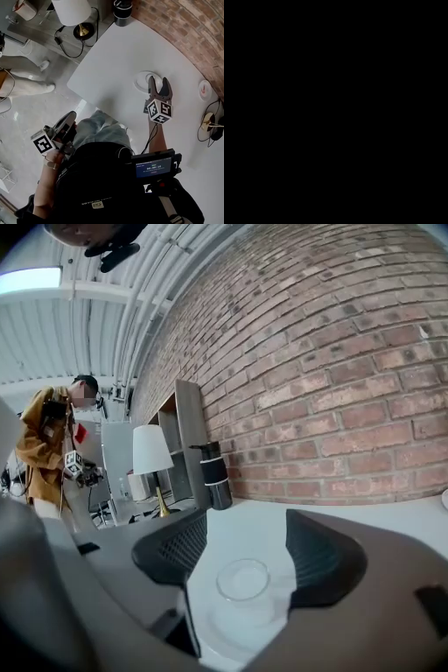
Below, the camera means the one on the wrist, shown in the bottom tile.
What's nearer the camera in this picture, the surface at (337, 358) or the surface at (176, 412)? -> The surface at (337, 358)
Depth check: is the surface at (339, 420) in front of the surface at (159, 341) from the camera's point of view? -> Yep
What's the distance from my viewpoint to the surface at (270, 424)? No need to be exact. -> Approx. 39 cm
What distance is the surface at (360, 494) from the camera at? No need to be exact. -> Approx. 22 cm
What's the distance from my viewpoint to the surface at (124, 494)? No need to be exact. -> Approx. 91 cm
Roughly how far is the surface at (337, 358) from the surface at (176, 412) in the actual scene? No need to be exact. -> Approx. 82 cm
